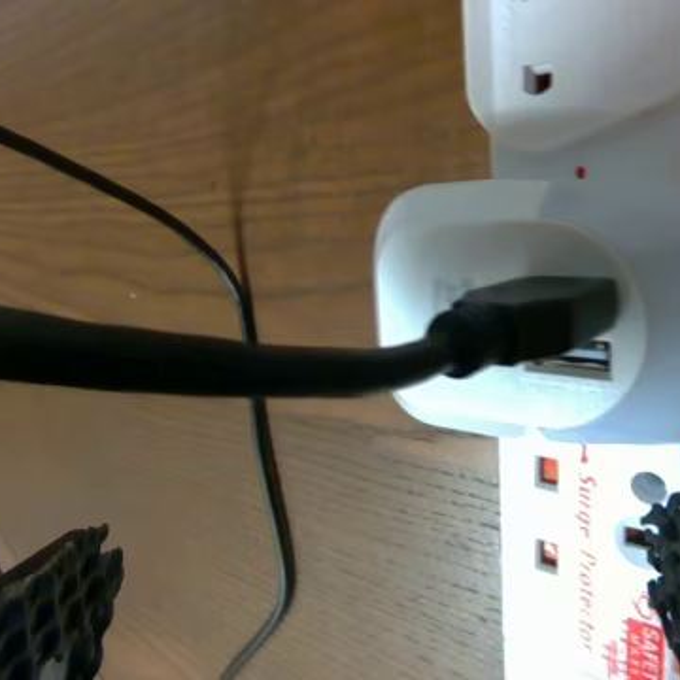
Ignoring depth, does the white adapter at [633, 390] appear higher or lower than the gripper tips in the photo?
higher
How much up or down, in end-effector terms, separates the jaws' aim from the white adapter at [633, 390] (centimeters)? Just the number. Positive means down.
-2.3
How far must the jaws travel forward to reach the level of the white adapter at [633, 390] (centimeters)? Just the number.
1.4
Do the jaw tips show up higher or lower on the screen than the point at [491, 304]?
lower
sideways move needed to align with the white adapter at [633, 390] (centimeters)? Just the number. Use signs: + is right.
4.4
